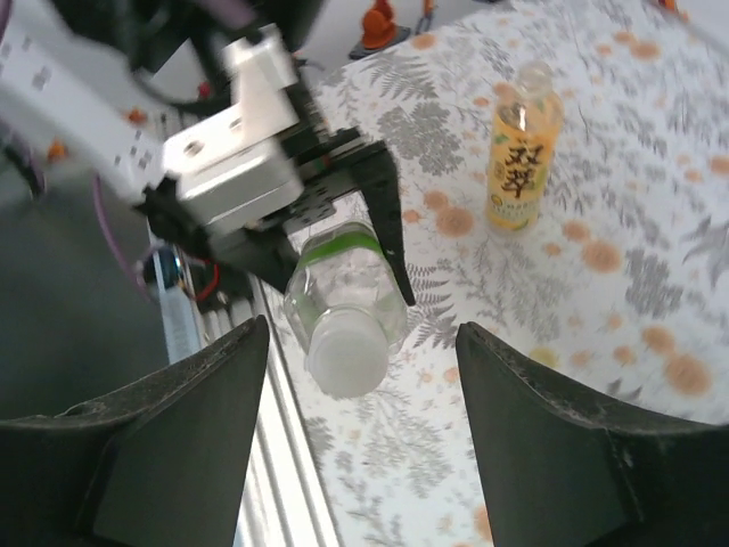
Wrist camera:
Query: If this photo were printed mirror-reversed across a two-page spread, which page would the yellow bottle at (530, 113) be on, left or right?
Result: left
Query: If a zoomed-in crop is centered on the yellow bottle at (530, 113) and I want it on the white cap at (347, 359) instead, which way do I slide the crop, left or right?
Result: left
